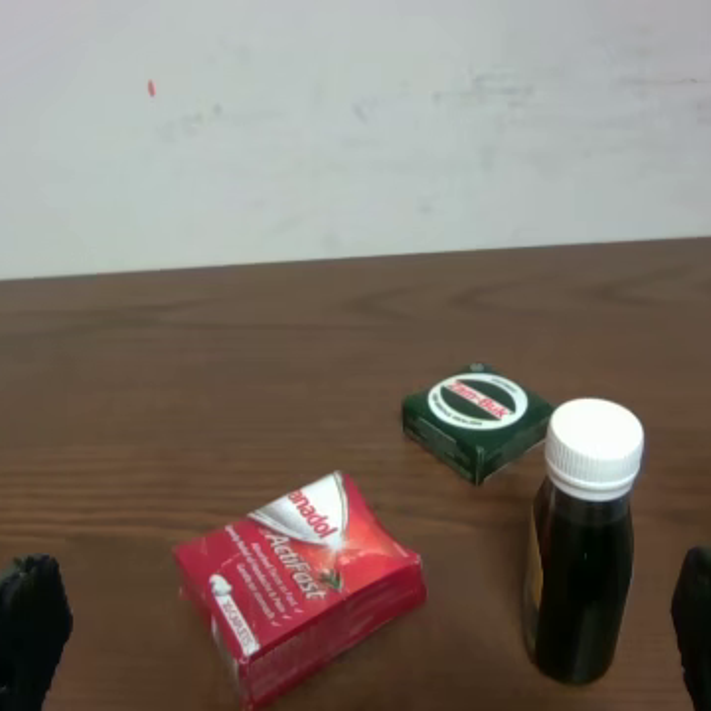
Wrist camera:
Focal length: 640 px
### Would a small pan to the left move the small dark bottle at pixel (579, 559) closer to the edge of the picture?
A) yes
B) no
A

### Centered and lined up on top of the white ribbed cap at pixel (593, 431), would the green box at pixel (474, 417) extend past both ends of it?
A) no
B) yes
B

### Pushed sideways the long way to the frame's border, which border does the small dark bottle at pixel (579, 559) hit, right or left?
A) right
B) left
B

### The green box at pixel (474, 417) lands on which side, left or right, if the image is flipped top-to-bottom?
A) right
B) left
A

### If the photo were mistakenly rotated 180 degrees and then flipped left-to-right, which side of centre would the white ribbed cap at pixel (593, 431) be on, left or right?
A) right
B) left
A

